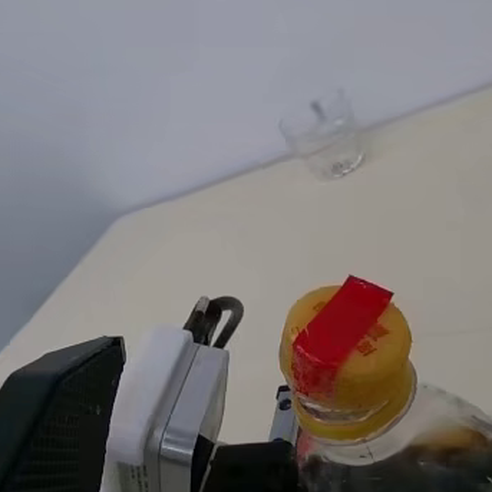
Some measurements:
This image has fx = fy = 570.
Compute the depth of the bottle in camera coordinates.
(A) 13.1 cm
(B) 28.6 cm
A
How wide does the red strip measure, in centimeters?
1.0 cm.
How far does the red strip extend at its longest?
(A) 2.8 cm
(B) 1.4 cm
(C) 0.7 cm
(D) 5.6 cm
A
